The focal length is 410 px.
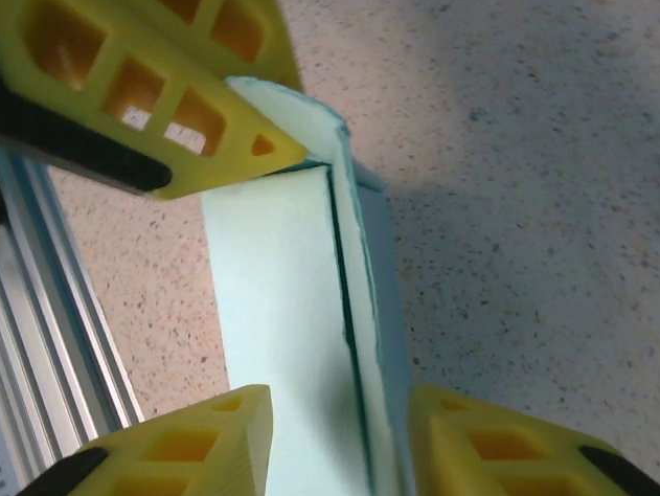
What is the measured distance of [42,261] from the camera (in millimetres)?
315

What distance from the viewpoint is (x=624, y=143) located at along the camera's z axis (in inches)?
7.74

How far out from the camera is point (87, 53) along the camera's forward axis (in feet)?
0.217

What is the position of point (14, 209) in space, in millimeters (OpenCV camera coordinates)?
(-250, -30, 323)

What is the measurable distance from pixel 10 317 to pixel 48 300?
4.4 cm

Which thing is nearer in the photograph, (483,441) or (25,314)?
(483,441)

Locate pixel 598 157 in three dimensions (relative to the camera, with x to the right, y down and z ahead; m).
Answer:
(0.133, -0.045, 0.200)

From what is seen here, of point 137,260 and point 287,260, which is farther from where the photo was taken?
point 137,260

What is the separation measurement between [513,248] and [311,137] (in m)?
0.161

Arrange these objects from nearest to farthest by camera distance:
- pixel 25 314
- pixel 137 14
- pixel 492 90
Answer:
pixel 137 14 < pixel 492 90 < pixel 25 314

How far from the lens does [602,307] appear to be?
0.197 m

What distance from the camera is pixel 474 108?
0.721 ft

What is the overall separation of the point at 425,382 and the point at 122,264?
22.0cm

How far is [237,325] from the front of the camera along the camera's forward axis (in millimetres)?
112

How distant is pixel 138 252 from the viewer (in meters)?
0.287

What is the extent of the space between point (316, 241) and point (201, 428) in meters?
0.050

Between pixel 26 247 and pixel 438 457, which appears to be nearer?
pixel 438 457

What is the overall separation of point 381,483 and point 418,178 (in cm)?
16.4

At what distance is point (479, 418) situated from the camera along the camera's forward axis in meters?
0.071

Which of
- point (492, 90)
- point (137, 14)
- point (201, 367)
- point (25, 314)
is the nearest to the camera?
point (137, 14)

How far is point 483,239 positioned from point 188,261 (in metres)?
0.185

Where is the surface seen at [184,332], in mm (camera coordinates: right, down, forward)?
(-97, 56, 272)

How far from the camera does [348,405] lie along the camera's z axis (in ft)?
0.337
